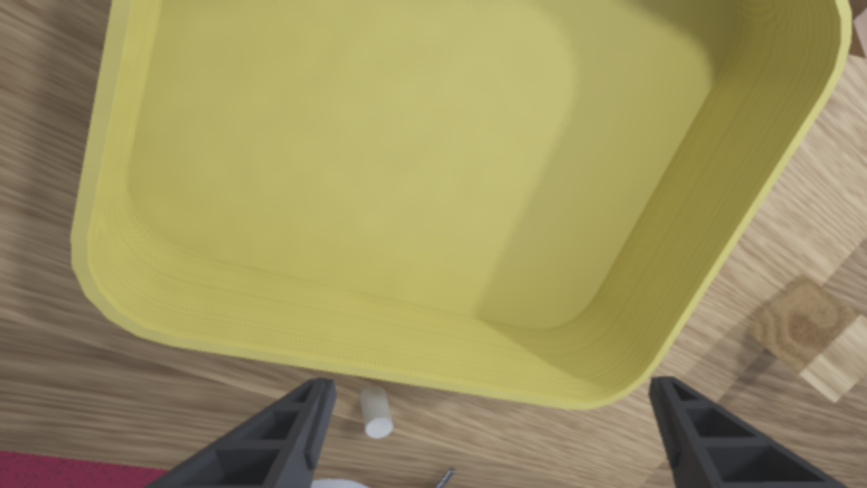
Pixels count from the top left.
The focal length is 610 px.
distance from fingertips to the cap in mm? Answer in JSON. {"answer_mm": 228}
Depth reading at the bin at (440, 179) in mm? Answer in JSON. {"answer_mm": 313}
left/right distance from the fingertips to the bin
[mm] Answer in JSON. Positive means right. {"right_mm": -26}
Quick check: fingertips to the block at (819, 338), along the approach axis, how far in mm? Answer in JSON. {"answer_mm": 209}
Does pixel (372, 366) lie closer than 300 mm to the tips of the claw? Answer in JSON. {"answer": true}
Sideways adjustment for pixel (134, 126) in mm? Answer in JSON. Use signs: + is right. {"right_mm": -148}
